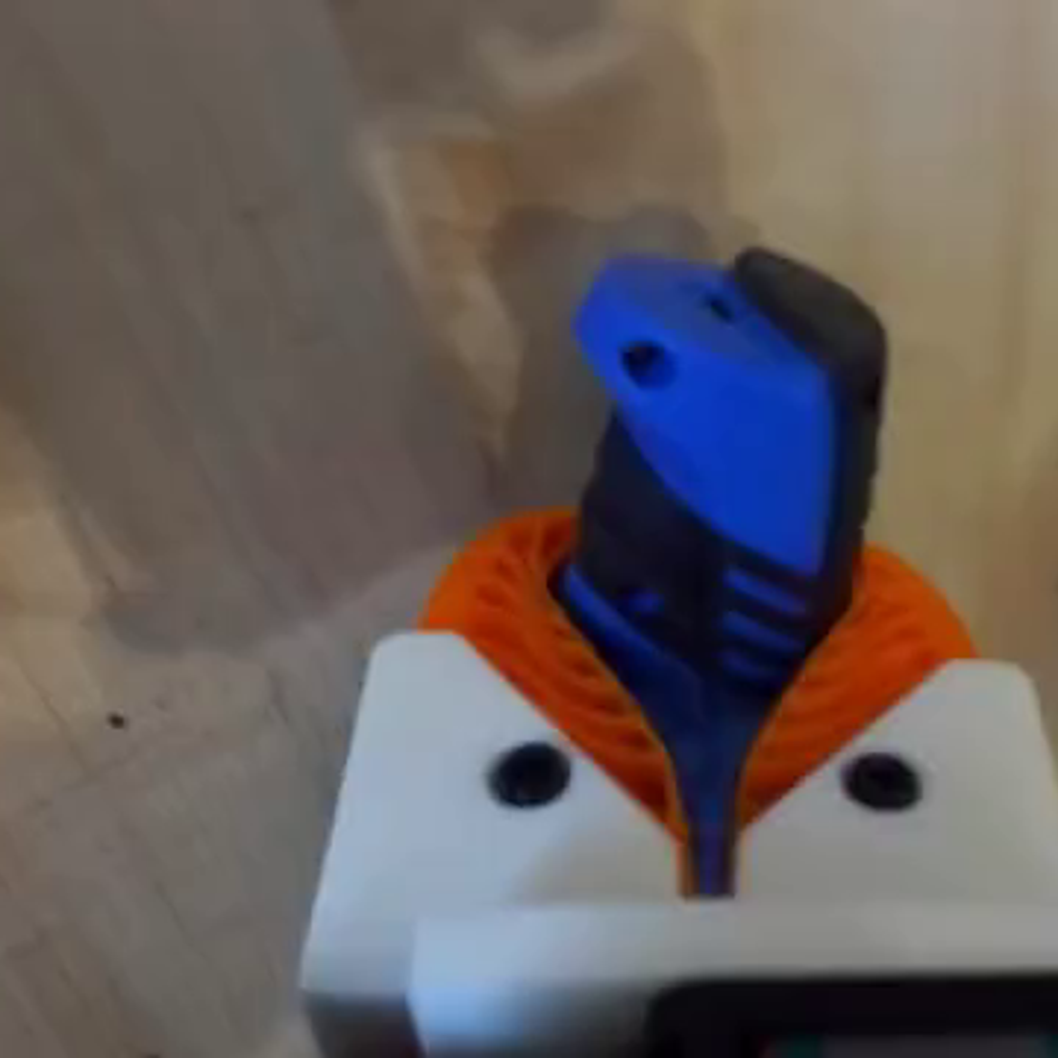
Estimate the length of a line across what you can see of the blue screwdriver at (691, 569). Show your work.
Physical span ≈ 4.7 cm
Edges: (561, 561), (857, 581)
Apparent span = √((857 − 561)² + (581 − 561)²) = 297 px
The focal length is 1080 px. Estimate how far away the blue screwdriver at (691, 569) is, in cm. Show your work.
Distance from the camera = focal length × physical span ÷ apparent span = 1080 × 4.7 ÷ 297 = 17.1 cm
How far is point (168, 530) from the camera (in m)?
0.167
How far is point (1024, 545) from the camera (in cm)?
30.0
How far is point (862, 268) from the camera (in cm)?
22.1
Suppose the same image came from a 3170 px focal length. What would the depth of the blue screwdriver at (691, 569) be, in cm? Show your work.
Distance from the camera = focal length × physical span ÷ apparent span = 3170 × 4.7 ÷ 297 = 50.2 cm
